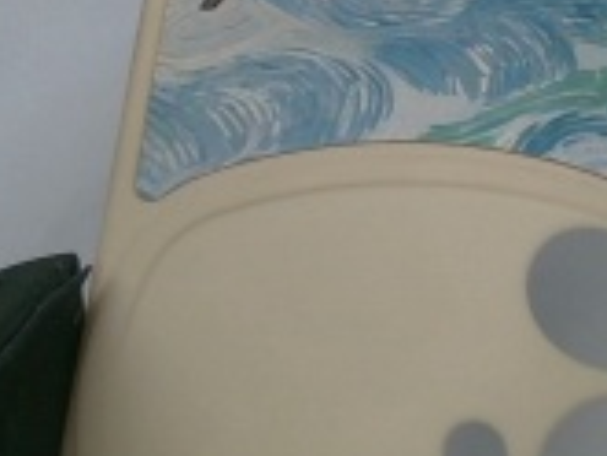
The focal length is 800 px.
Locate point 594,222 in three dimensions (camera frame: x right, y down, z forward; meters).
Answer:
(0.031, -0.001, 0.085)

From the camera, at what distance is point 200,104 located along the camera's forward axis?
0.311 ft

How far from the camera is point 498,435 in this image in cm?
7.7

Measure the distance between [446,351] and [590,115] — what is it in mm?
34

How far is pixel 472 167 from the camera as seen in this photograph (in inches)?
3.44

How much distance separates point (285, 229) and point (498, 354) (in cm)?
2.6

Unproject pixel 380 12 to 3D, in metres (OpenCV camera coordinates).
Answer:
(0.010, -0.027, 0.100)

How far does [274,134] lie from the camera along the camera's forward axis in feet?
0.300

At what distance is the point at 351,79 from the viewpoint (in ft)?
0.311

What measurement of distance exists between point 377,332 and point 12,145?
0.893 feet

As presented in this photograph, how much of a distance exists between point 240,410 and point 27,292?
0.081 feet

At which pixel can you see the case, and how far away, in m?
(358, 358), 0.080 m

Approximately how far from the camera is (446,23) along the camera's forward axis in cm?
9.9

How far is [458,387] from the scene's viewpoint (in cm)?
7.8

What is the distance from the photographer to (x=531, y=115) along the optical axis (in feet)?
0.300
